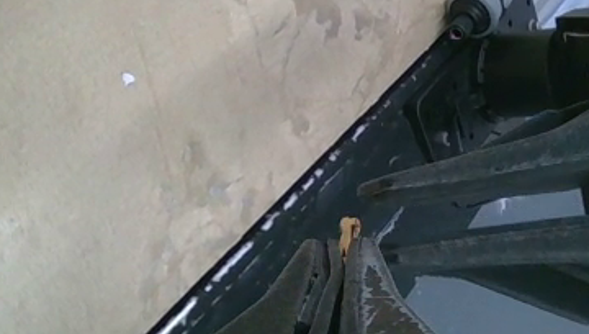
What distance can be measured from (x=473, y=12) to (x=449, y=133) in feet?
0.280

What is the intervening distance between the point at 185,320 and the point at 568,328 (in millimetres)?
447

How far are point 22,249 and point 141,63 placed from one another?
90 mm

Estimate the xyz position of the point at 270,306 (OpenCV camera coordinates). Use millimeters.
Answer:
(-3, 20, 104)

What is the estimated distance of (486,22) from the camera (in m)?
0.471

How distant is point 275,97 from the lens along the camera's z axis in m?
0.369

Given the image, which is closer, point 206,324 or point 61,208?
point 61,208

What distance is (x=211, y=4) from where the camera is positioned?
0.337 metres

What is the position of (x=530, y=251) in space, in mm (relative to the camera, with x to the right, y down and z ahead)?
(49, 17, 142)

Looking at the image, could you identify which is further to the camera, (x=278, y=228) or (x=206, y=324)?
(x=278, y=228)

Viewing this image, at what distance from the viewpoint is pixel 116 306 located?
306mm

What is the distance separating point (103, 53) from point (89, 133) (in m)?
0.033

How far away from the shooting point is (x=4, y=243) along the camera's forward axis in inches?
10.67

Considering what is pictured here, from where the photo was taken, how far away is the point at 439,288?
1.570ft

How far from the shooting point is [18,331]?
27.6 centimetres

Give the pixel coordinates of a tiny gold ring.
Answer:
(349, 230)

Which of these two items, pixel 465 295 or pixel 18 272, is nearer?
pixel 18 272

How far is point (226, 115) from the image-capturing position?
0.346 metres
